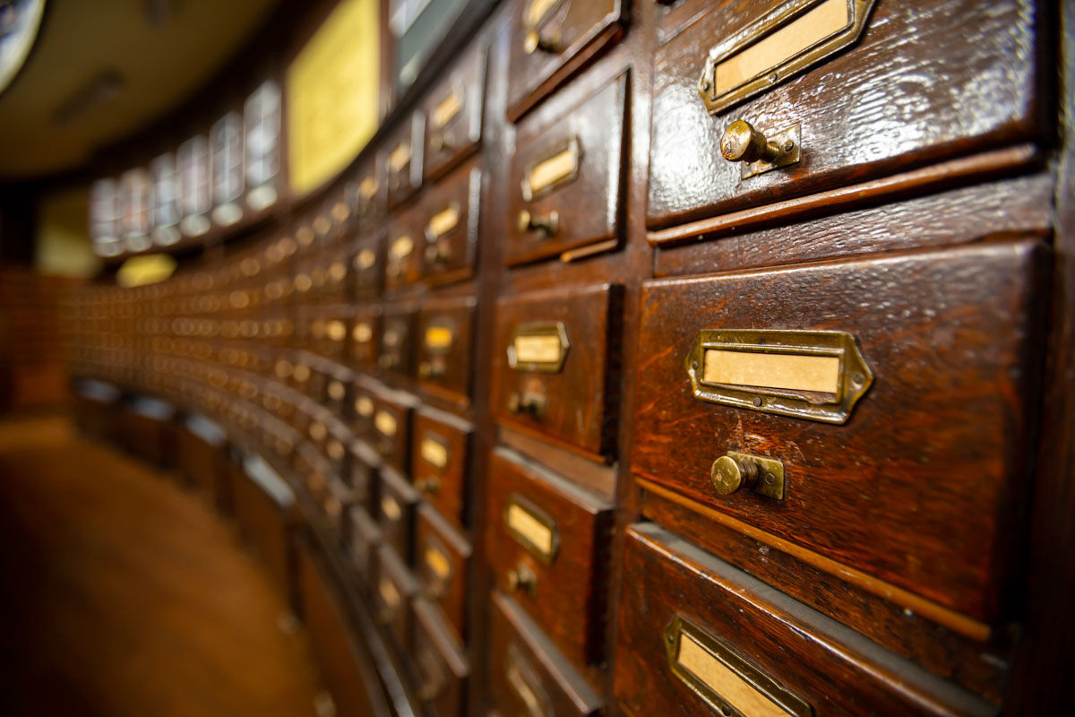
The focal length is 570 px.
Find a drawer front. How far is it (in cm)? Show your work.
Position in the image: (855, 409)
Endpoints: (640, 370), (1027, 441)
Size in pixels = √((1027 − 640)² + (441 − 370)²) = 393 px
Physical size ≈ 12.5 cm
Distance = focal length × physical size ÷ size in pixels = 570 × 12.5 ÷ 393 = 18.1 cm
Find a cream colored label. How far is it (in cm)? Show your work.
Position in the image: (772, 370)
Endpoints: (702, 366), (838, 375)
Size in pixels = √((838 − 702)² + (375 − 366)²) = 136 px
Physical size ≈ 5.0 cm
Distance = focal length × physical size ÷ size in pixels = 570 × 5.0 ÷ 136 = 21.0 cm
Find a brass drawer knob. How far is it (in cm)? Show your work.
Position in the image: (747, 475)
Endpoints: (709, 470), (783, 479)
Size in pixels = √((783 − 709)² + (479 − 470)²) = 75 px
Physical size ≈ 2.7 cm
Distance = focal length × physical size ÷ size in pixels = 570 × 2.7 ÷ 75 = 20.5 cm
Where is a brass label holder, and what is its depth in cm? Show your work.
Position in the image: (780, 372)
Endpoints: (686, 361), (871, 381)
Size in pixels = √((871 − 686)² + (381 − 361)²) = 186 px
Physical size ≈ 6.7 cm
Distance = focal length × physical size ÷ size in pixels = 570 × 6.7 ÷ 186 = 20.5 cm
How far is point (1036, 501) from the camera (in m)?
0.153
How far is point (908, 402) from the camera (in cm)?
17.2
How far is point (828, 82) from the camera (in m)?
0.198
